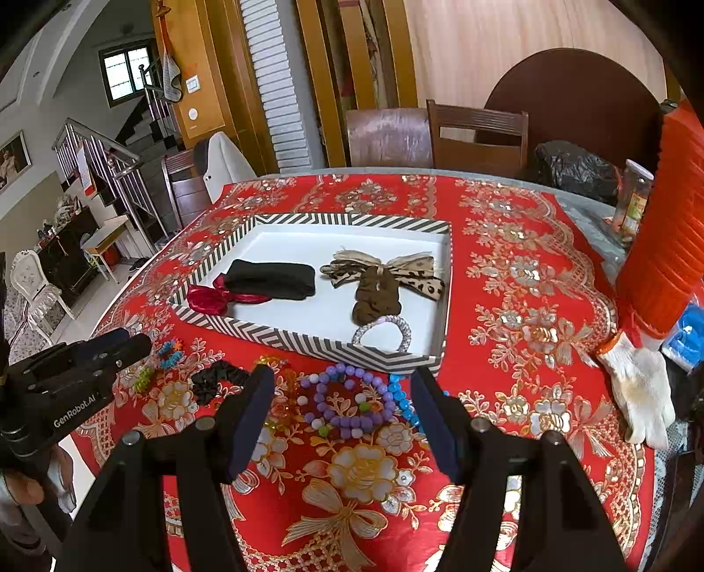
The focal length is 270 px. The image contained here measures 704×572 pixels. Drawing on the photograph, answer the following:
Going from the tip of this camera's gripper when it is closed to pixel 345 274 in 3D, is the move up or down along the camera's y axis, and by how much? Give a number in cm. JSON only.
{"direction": "up", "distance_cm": 6.9}

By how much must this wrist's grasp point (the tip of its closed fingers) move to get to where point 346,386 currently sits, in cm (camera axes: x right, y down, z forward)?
(0.5, 3.9, 10.2)

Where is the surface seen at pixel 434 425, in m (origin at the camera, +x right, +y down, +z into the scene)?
(0.034, 0.044, 0.085)

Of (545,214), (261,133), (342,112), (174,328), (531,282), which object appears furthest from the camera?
(261,133)

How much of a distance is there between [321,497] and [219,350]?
19.8 centimetres

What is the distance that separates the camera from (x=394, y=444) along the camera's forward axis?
0.191 meters

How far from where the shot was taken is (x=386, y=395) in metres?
0.217

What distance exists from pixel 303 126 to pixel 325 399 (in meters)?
1.217

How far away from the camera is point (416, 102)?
0.815 m

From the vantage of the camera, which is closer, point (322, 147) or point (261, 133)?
point (261, 133)

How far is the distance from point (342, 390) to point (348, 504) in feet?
0.337

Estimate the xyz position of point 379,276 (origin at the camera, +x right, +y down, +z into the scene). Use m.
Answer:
(0.044, -0.027, 0.297)

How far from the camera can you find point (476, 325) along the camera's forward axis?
0.852 ft

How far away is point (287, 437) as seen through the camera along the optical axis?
0.682 ft

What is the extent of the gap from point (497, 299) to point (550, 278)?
0.107 metres

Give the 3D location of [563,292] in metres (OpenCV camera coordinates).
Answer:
(0.294, -0.012, 0.264)

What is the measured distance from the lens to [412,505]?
15.3cm

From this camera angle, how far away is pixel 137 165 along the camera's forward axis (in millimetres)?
1452

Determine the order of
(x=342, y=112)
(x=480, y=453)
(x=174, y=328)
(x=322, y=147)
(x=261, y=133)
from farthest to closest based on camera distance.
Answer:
(x=322, y=147) > (x=261, y=133) > (x=342, y=112) > (x=174, y=328) > (x=480, y=453)

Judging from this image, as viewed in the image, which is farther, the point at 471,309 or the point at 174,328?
the point at 174,328

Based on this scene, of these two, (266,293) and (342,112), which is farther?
(342,112)

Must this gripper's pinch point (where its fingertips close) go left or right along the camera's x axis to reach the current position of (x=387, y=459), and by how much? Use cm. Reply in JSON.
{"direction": "right", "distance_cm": 3.6}

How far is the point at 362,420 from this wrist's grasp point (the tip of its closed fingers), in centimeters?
9.2

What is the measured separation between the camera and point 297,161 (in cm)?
117.8

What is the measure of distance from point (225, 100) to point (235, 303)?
3.783 ft

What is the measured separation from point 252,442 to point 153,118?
430.6 cm

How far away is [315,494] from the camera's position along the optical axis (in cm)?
17.0
